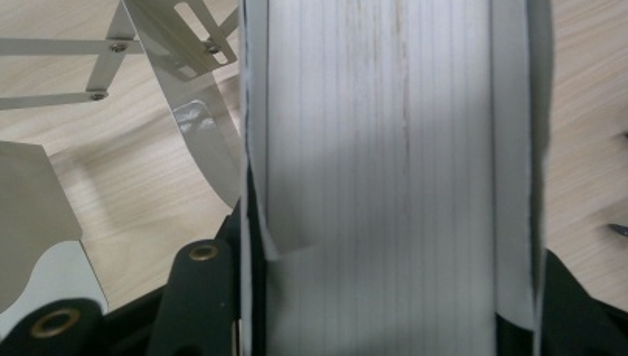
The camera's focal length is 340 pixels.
> Camera-to-expandable rack seen at [28, 198] range?
The expandable rack seen at [28, 198] sits about 21.5 centimeters away.
> Find the depth of point [586, 224].
About 29.9 centimeters.
> How far back from the lens is point [140, 69]?
It's 27.0 centimeters away.
> Please tell me the depth of point [422, 190] as seen from the camera.
6.2 centimeters.
